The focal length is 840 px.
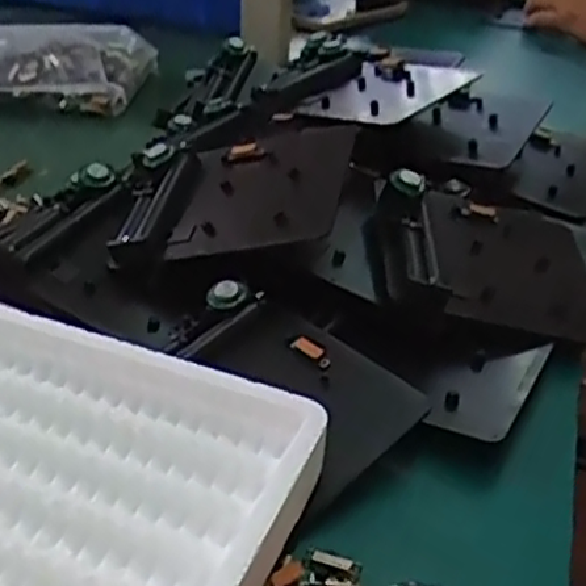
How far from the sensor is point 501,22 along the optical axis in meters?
1.15

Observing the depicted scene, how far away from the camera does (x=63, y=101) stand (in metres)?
0.79

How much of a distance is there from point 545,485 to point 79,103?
57.4 cm

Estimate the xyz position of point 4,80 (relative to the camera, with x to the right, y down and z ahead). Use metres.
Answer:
(-0.268, -0.197, 0.792)

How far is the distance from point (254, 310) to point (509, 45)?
787 millimetres

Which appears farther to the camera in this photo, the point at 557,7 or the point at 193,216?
the point at 557,7

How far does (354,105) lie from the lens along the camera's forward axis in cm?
63.0

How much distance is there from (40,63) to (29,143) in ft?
0.35

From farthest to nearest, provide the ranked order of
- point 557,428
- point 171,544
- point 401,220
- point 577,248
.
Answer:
point 577,248 > point 401,220 > point 557,428 > point 171,544

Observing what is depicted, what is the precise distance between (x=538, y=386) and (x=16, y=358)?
10.54 inches

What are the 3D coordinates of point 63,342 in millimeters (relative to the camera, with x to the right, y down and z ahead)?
(-107, 23, 388)

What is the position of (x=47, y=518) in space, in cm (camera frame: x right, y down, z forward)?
(-9.6, 8.8, 32.2)

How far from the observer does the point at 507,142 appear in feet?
1.98

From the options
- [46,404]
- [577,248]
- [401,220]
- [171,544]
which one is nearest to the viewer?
[171,544]

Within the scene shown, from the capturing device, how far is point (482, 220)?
1.721ft

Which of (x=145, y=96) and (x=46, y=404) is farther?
(x=145, y=96)

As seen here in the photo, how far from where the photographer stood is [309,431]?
0.34 m

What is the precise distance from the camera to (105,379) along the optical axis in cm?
38.5

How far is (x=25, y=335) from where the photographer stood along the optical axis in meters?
0.40

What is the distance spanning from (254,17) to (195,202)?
40.7 centimetres

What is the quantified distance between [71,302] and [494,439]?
0.24 meters

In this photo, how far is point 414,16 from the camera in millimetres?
1168
